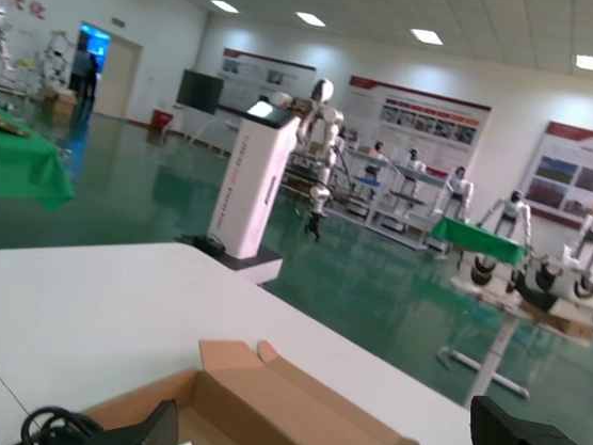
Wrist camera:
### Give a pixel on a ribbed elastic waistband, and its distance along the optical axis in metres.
Ribbed elastic waistband not found.

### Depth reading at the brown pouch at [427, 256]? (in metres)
No brown pouch in this image.

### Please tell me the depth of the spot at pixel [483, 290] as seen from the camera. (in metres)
1.54 m.

